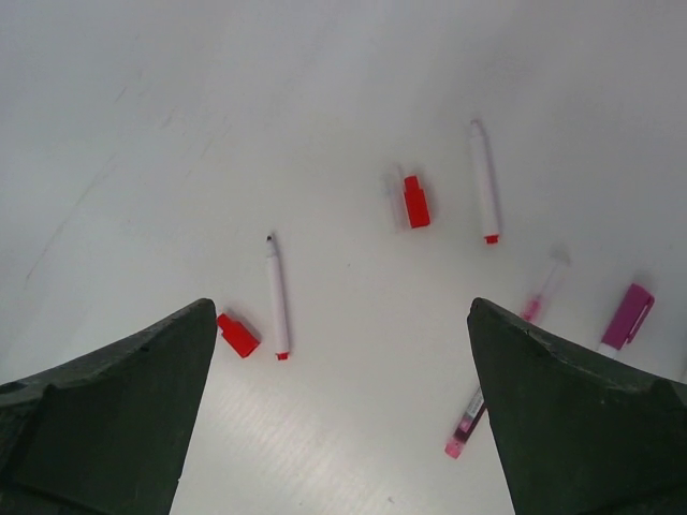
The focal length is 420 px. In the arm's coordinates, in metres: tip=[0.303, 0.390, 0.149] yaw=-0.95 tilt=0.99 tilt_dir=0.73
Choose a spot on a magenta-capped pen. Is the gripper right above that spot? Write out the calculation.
Magenta-capped pen: at (636, 306)
Going straight down, the gripper lands at: (377, 299)
Gap right in the picture: about 0.158 m
Gap up in the picture: about -0.005 m
Picture right, in the arm's axes = (cos(yaw), sin(yaw)) = (cos(-0.95), sin(-0.95)) = (0.582, -0.813)
Picture up, in the arm's axes = (-sin(yaw), cos(yaw)) = (0.813, 0.582)
Move = gap right * picture right + gap up * picture up = 0.158 * (0.582, -0.813) + (-0.005) * (0.813, 0.582) = (0.088, -0.131) m
Goal = tip + move = (0.303, 0.390) + (0.088, -0.131) = (0.391, 0.259) m
Distance to move = sqrt(0.088^2 + (-0.131)^2) = 0.158 m
Lined up (within 0.02 m)? 0.158 >= 0.02, so no
